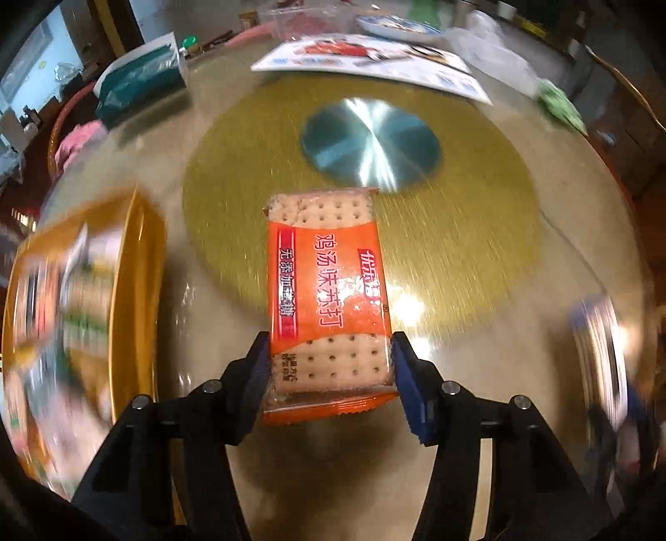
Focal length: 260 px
(1) Check whether the distance from the camera to the spot at pixel column 517, row 445 is below 100 mm.
Solution: Yes
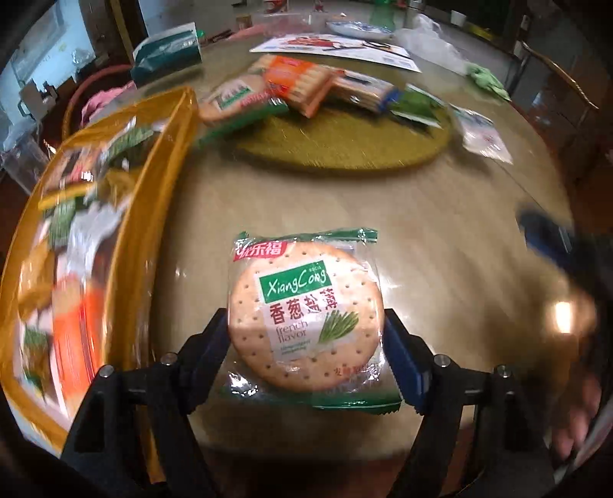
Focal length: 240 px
(2) Check whether the distance from the camera to the spot at pixel column 263, row 419 is below 60 mm.
Solution: No
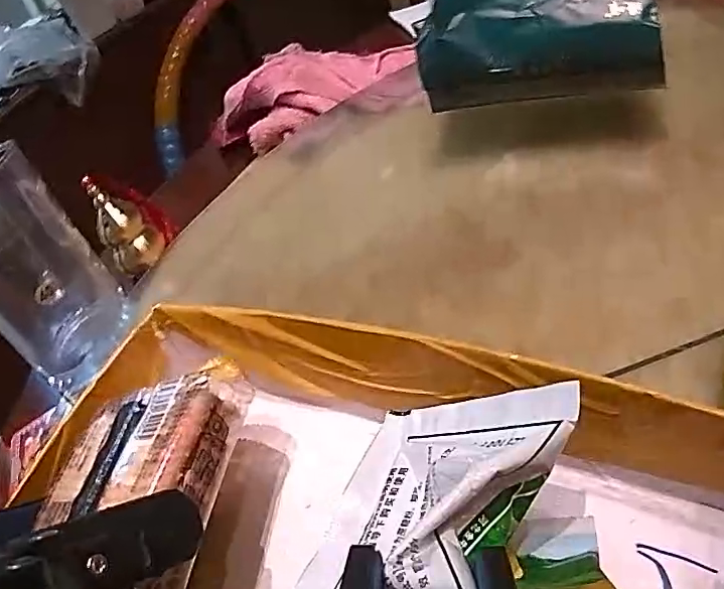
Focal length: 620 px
(3) Check whether the distance from the camera to the spot at pixel column 255, row 266 is below 500 mm.
Solution: Yes
